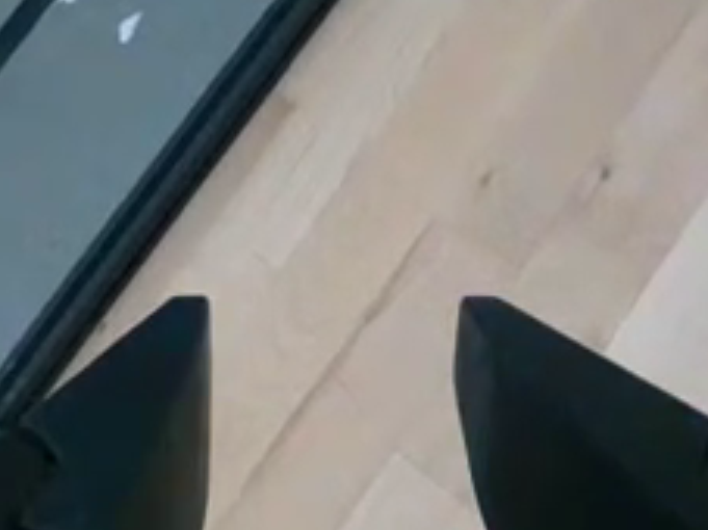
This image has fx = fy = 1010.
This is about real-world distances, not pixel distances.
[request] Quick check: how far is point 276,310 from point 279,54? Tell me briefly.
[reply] Straight line: 13 cm.
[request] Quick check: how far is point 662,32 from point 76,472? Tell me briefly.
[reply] Straight line: 44 cm.
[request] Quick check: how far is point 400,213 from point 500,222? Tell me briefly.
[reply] Straight line: 5 cm.
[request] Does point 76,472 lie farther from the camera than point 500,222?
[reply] no
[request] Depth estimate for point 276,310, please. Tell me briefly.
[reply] Somewhere near 47 cm.
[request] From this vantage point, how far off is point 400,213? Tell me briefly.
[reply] That's 47 cm.
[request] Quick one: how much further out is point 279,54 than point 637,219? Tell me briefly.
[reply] 7 cm more distance.
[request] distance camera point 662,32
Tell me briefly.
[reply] 46 cm or so.
